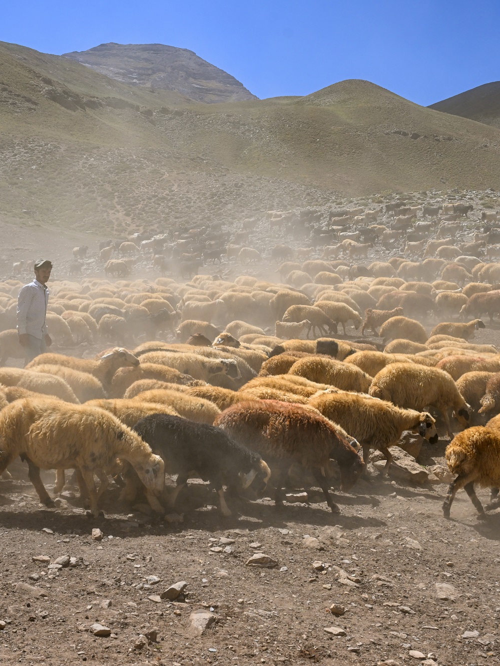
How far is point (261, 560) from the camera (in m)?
5.734
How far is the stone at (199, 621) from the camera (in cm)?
470.7
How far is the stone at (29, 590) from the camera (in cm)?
500.8
